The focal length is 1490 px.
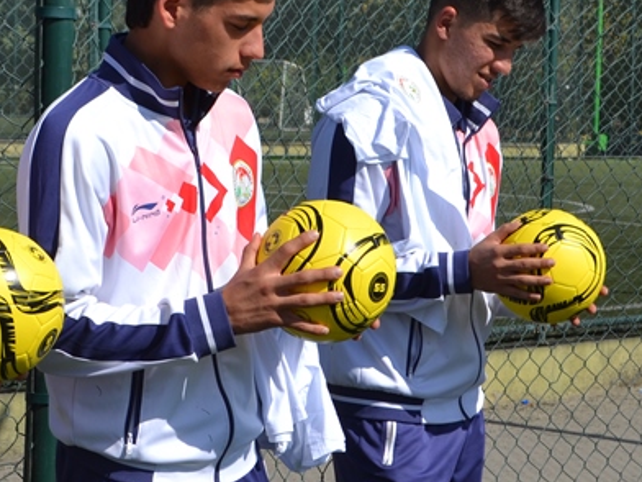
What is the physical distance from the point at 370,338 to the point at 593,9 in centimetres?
562

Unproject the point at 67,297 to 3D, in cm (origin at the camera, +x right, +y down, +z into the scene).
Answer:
(-45, 10, 267)

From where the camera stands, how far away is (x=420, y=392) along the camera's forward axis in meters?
3.56

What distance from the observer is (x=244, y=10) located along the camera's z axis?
2.79m

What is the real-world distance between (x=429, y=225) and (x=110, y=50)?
102 cm

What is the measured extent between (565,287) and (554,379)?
200 inches

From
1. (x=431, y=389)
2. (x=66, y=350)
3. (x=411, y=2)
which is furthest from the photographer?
(x=411, y=2)

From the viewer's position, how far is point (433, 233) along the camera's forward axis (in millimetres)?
3556

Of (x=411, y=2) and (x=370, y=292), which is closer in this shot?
(x=370, y=292)

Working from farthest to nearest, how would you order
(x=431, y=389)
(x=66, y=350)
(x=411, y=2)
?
(x=411, y=2) > (x=431, y=389) > (x=66, y=350)

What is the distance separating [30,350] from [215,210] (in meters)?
0.54

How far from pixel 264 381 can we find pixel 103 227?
18.3 inches

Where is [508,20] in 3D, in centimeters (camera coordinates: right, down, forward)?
(46, -54, 363)

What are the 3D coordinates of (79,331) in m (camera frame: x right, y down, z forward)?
(-0.43, 0.16, 2.64)

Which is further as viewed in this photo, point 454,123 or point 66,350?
point 454,123

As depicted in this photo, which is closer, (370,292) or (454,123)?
(370,292)

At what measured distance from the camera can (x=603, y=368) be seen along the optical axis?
8.28 meters

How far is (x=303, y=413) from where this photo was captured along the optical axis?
3.01m

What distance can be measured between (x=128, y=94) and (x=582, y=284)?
1184 millimetres

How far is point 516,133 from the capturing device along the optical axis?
375 inches

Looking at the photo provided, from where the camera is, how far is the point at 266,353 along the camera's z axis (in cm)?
294

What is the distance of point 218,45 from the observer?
2779 millimetres

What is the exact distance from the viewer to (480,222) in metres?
3.79
